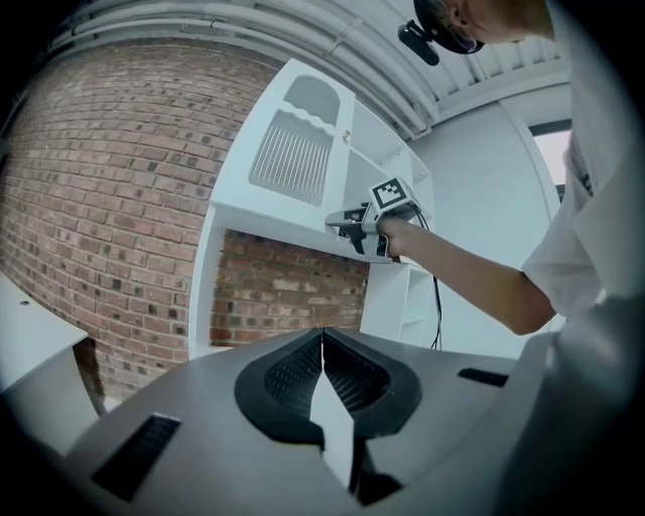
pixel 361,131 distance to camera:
630 mm.
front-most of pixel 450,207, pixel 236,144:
Pixel 236,144.
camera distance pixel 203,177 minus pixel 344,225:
138 mm.
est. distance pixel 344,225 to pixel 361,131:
649 mm.
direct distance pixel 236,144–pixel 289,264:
487 mm.
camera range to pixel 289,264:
656 mm.
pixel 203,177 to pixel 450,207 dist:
1567 mm.
